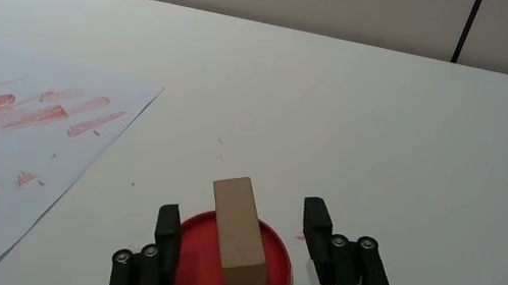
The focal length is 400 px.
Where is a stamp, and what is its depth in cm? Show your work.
Pixel: (241, 250)
Opposite edges: (219, 240), (260, 235)
Size in pixels = √((260 - 219)² + (240 - 235)²) = 41 px
Actual size ≈ 1.6 cm
Distance from the camera = focal length × actual size / size in pixels = 400 × 1.6 / 41 = 15.6 cm
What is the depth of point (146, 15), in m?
0.410
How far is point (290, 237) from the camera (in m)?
0.217
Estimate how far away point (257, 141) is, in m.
0.277
